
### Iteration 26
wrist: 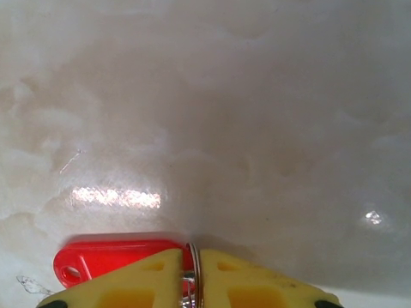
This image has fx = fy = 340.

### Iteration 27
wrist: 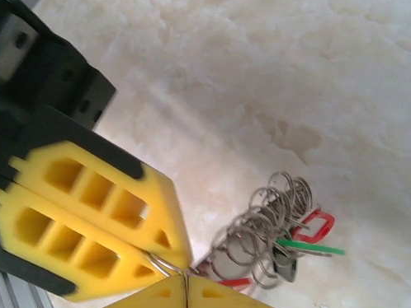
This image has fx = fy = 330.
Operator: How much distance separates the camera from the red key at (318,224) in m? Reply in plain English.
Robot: Somewhere near 0.237 meters.
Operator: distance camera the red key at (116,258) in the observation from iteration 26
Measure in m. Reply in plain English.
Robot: That's 0.103 meters.
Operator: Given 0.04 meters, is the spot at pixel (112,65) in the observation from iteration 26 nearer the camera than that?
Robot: no
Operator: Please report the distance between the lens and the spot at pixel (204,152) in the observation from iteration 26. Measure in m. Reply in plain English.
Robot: 0.087 meters, roughly.
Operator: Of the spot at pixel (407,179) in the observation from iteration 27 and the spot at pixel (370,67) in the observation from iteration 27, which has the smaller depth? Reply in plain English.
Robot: The spot at pixel (407,179) in the observation from iteration 27, it seems.
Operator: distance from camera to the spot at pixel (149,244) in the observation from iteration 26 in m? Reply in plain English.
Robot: The depth is 0.100 meters.
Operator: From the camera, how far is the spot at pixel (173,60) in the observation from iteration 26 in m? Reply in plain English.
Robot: Depth: 0.080 meters.
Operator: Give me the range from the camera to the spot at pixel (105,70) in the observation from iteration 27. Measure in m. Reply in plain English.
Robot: Roughly 0.404 meters from the viewpoint.
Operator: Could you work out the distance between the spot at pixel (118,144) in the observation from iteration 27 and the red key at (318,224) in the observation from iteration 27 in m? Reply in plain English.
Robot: It comes to 0.219 meters.
